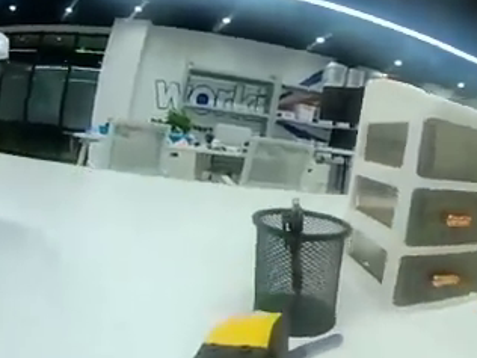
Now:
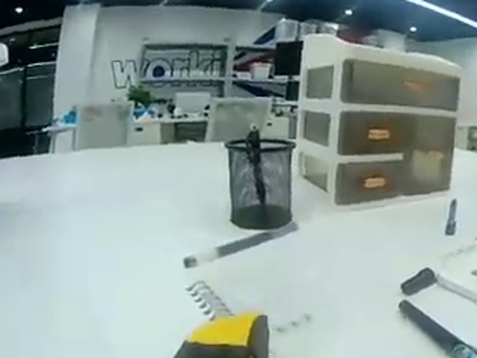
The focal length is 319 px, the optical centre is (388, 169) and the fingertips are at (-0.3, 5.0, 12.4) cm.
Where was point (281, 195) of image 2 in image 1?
[324, 291]
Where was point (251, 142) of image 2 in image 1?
[291, 224]
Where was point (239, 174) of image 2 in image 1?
[269, 253]
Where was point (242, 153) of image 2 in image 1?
[277, 233]
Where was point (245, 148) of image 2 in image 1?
[281, 231]
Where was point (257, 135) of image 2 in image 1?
[299, 212]
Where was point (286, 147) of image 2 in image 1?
[337, 233]
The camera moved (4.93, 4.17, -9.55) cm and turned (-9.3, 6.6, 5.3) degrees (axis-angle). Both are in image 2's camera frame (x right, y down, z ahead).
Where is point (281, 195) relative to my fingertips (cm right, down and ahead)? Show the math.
Same point in image 1: (324, 291)
Lens distortion: too large to triangulate
Estimated depth ≈ 35.6 cm
Right of the camera ≈ -12.4 cm
Down from the camera ≈ 3.1 cm
From the fingertips = (right, down, depth) - fingertips = (-12.4, 3.1, 35.6) - (-0.3, 5.0, 12.4) = (-12.1, -1.9, 23.2) cm
Between the fingers? no
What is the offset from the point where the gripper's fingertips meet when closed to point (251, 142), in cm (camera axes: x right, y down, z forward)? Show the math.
Same point in image 1: (291, 224)
Lens distortion: too large to triangulate
Estimated depth ≈ 32.3 cm
Right of the camera ≈ -14.8 cm
Down from the camera ≈ -2.9 cm
From the fingertips = (right, down, depth) - fingertips = (-14.8, -2.9, 32.3) - (-0.3, 5.0, 12.4) = (-14.5, -7.9, 19.9) cm
Between the fingers? no
